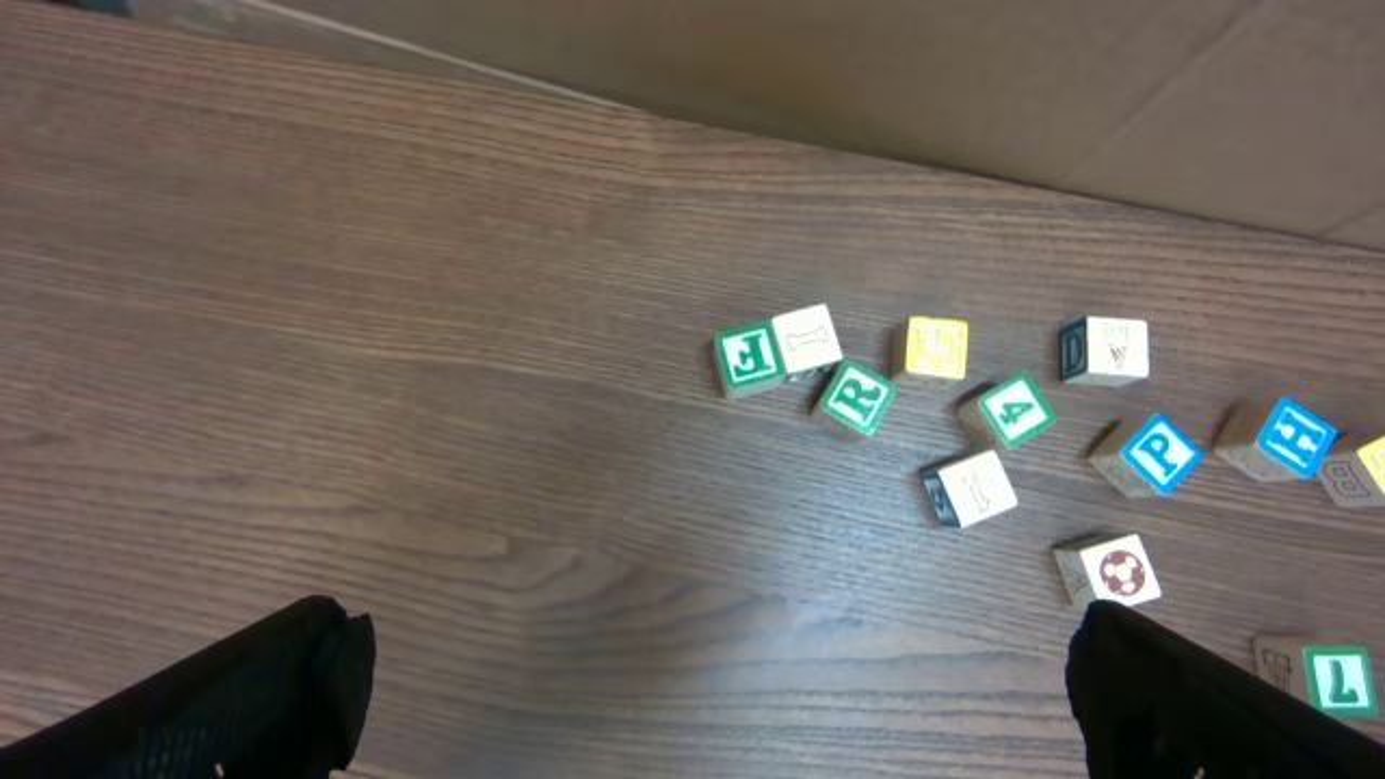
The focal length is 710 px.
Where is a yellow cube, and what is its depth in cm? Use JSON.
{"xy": [931, 338], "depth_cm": 35.6}
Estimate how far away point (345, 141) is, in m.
0.415
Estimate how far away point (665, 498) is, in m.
0.373
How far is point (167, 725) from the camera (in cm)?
6.7
